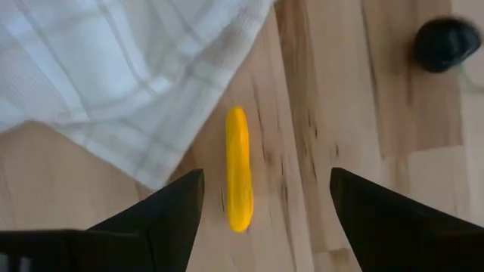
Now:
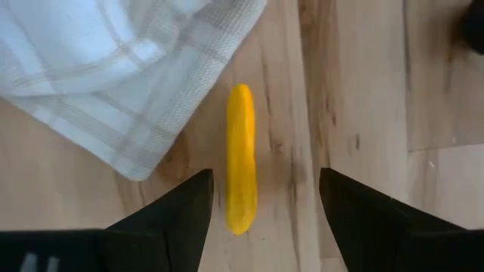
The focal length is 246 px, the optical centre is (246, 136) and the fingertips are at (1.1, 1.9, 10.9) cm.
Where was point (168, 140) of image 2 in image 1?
[178, 154]
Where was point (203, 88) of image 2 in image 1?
[205, 111]
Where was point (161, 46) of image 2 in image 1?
[171, 81]
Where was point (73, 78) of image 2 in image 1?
[104, 109]
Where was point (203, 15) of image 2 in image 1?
[203, 55]
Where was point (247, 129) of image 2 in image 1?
[242, 142]
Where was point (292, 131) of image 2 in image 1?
[281, 144]
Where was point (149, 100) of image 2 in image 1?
[161, 123]
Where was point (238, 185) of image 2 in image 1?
[237, 189]
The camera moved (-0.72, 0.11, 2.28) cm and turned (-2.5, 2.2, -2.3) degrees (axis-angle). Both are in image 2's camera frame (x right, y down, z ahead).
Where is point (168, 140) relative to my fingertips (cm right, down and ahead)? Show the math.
In image 1: (178, 154)
Lens distortion: small
Corrected for the turn = (178, 154) rotated by (2.5, -2.2, 2.3) degrees = (167, 140)
Shift in x = 167 - 168 = -1 px, too small to triangulate
Depth by eye: about 10.6 cm
Right of the camera = (x - centre x) * depth / focal length = (168 - 246) * 10.6 / 246 = -3.4 cm
Down from the camera = (y - centre y) * depth / focal length = (140 - 136) * 10.6 / 246 = 0.2 cm
From the fingertips = (right, down, depth) - fingertips = (-3.4, 0.2, 10.6) - (1.1, 1.9, 10.9) = (-4.5, -1.7, -0.3) cm
Between the fingers? maybe
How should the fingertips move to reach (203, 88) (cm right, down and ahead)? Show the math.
In image 1: (205, 111)
Lens distortion: small, but the parallax is too slight for a reliable depth
Depth by eye: about 10.3 cm
Right of the camera = (x - centre x) * depth / focal length = (203 - 246) * 10.3 / 246 = -1.8 cm
Down from the camera = (y - centre y) * depth / focal length = (88 - 136) * 10.3 / 246 = -2.0 cm
From the fingertips = (right, down, depth) - fingertips = (-1.8, -2.0, 10.3) - (1.1, 1.9, 10.9) = (-2.9, -3.9, -0.6) cm
Between the fingers? no
